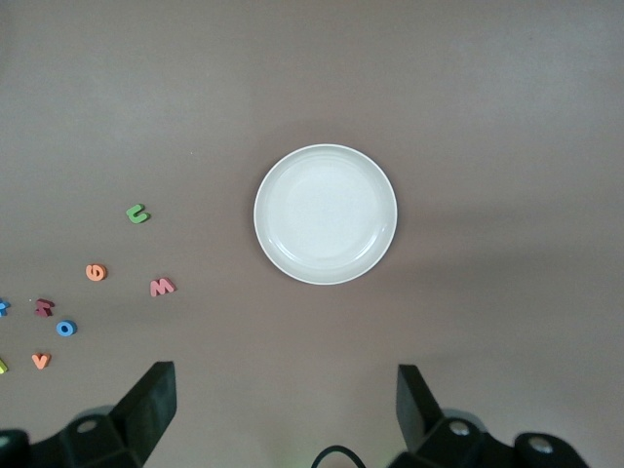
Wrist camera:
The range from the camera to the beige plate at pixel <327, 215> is 21.2 in.
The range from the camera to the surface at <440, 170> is 20.9 in.
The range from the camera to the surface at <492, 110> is 20.2 in.
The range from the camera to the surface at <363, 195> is 20.9 in.
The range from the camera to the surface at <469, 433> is 4.0 in.
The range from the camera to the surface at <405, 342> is 23.3 in.
